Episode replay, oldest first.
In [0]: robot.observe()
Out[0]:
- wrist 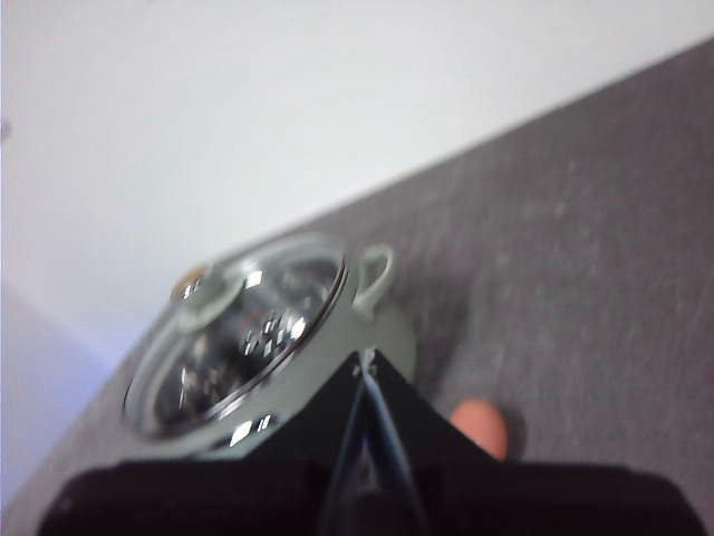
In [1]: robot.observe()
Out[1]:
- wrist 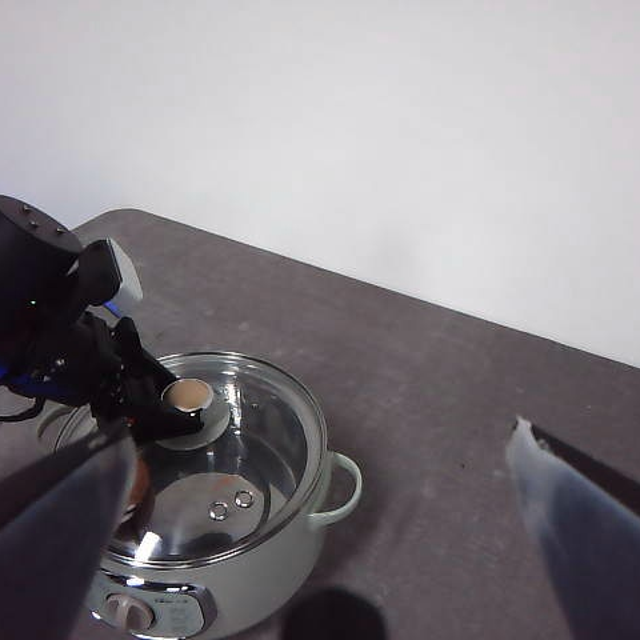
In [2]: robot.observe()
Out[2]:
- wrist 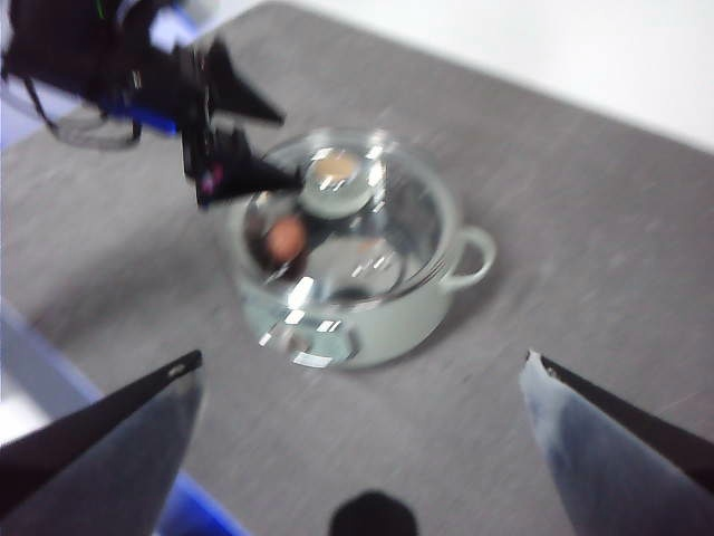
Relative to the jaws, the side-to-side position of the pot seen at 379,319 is 1.3 cm to the right.
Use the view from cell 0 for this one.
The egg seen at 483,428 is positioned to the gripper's right.
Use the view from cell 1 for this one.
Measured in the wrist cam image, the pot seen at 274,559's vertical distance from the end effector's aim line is 27.8 cm down.
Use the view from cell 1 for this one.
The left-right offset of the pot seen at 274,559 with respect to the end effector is 3.9 cm to the left.
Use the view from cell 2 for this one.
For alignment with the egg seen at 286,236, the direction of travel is left.
